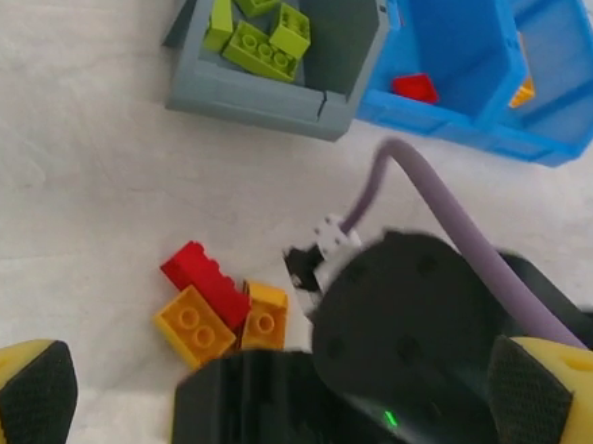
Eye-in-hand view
Along the direction of approach, how far does the small lime green brick @ <250, 50> lie ahead of the tips? Measure in meters. Round it. Leave out the unit. 0.39
Does aligning the hand with the small lime green brick @ <250, 50> involve moving right? Answer yes or no. no
